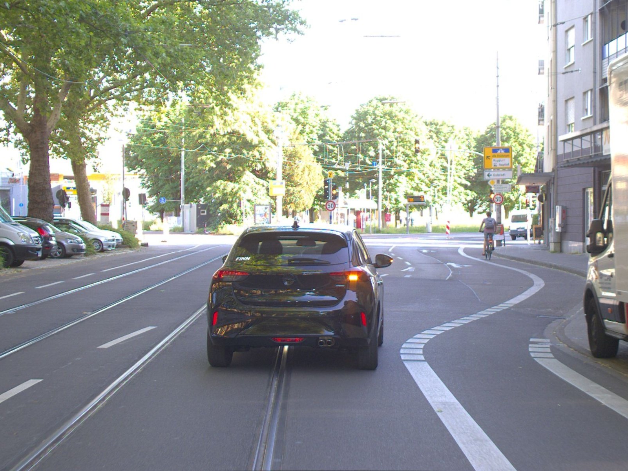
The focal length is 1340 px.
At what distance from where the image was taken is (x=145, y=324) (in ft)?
61.8

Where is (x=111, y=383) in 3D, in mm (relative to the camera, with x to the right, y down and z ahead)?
(-1847, 1341, 12306)

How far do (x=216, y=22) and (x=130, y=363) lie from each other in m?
50.1

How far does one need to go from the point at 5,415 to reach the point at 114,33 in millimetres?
34321

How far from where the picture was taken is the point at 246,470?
26.8 ft

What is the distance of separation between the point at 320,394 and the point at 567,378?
9.54ft

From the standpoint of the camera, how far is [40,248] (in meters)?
41.7

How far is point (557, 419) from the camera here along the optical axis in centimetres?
1039

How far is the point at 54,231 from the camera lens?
49.9 meters

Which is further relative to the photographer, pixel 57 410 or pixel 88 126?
pixel 88 126

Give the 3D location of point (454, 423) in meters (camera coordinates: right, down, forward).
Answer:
(1.06, 1.40, 10.11)

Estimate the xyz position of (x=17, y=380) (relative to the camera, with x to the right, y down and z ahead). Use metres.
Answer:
(-2.74, 1.33, 12.42)

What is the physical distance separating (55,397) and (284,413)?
2.11 meters

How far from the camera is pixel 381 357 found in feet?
41.8

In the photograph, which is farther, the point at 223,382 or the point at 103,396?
the point at 223,382

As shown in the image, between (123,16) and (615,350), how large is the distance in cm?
3046

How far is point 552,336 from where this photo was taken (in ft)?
58.9

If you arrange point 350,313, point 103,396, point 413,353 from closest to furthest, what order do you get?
1. point 103,396
2. point 350,313
3. point 413,353

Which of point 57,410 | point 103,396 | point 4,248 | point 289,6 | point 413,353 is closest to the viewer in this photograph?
point 57,410

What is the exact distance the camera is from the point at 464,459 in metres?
8.59

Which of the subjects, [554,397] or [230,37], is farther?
[230,37]

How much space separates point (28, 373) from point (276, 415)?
11.1 feet

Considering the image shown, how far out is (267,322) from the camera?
12.4 m
